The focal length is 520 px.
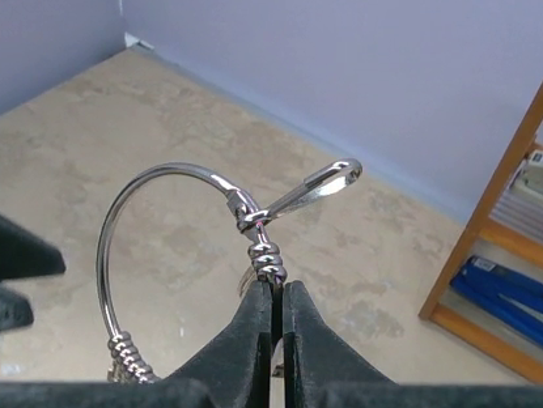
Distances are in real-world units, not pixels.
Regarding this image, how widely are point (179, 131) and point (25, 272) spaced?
500 mm

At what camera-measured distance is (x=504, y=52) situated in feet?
1.737

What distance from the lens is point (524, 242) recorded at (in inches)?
16.18

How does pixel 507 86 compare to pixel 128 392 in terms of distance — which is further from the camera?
pixel 507 86

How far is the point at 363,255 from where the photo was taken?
1.938ft

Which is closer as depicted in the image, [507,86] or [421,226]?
[507,86]

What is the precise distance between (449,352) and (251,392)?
49.6cm

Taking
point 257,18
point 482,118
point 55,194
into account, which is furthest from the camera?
point 257,18

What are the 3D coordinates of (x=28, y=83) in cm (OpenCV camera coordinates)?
(-36.3, -18.0, 78.2)

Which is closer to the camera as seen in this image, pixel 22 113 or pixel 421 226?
pixel 421 226

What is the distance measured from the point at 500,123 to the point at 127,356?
515mm

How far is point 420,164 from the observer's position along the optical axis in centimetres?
66.7

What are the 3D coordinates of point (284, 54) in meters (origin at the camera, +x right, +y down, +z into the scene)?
(0.018, -0.202, 0.711)

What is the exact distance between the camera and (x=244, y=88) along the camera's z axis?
2.574ft

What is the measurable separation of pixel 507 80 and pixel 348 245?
24.5 centimetres

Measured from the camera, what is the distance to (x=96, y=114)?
733 millimetres

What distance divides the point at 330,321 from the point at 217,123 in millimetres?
343

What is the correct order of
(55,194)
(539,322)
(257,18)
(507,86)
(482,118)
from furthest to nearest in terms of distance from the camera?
(257,18) → (55,194) → (482,118) → (507,86) → (539,322)

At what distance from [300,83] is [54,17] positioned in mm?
376

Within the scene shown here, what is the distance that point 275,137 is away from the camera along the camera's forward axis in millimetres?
724

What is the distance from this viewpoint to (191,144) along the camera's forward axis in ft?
2.306

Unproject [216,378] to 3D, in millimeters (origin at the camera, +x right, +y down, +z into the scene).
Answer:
(-8, 27, 78)

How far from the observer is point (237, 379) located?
0.077 meters
